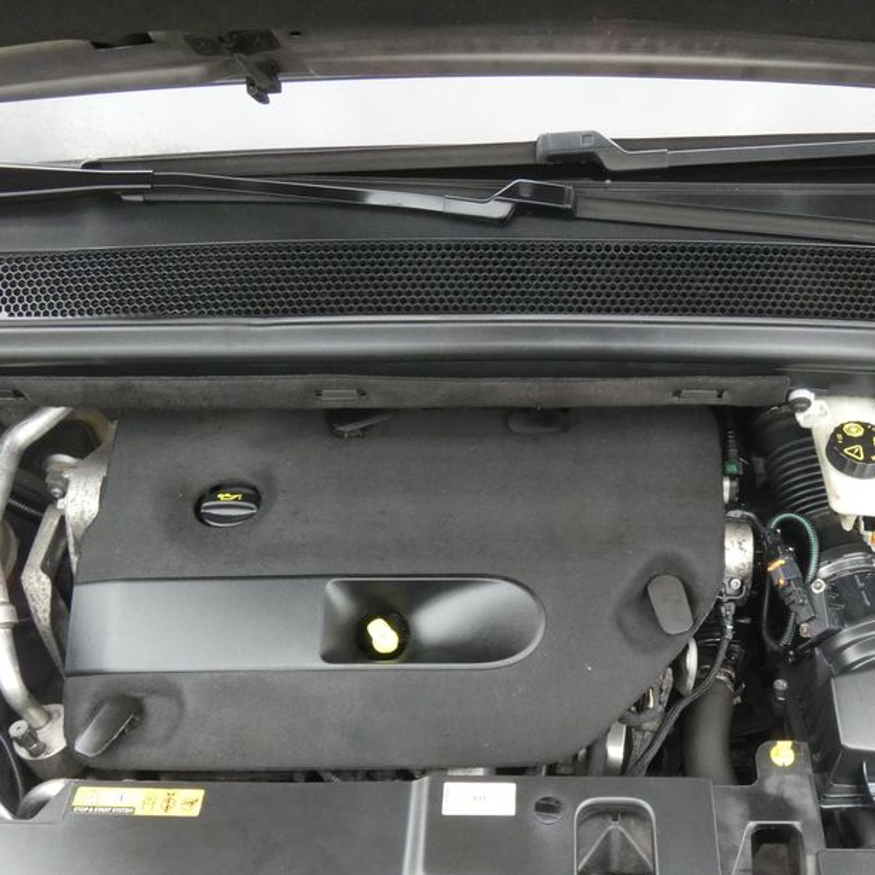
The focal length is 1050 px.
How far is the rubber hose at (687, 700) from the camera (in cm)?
91.5
